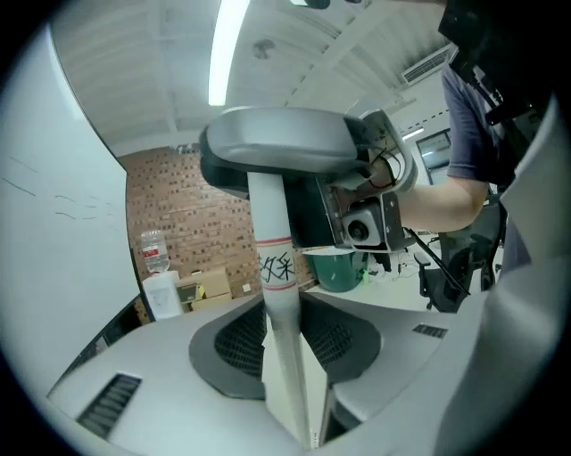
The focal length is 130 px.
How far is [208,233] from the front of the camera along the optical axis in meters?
1.548

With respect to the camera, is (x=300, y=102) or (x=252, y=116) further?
(x=300, y=102)

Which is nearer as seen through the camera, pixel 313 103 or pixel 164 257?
pixel 164 257

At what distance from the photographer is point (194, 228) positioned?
4.871 ft

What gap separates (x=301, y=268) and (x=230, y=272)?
1058 mm

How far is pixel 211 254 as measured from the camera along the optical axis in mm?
1532

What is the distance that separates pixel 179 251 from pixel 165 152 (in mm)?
1352

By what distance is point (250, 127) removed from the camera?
6.2 cm

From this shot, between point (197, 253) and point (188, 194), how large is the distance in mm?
746

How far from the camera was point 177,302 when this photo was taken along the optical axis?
3.272 feet

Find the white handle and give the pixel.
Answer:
(273, 267)

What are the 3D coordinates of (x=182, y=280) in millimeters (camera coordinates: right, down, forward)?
(-993, 597, 1121)

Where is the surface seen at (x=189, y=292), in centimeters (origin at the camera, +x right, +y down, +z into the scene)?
(-90.2, 70.0, 109.5)

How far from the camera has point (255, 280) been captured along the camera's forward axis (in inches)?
67.81

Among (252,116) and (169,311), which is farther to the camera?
(169,311)

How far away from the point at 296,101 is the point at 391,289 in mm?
2894

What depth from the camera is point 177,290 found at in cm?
105.3

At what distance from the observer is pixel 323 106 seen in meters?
1.742
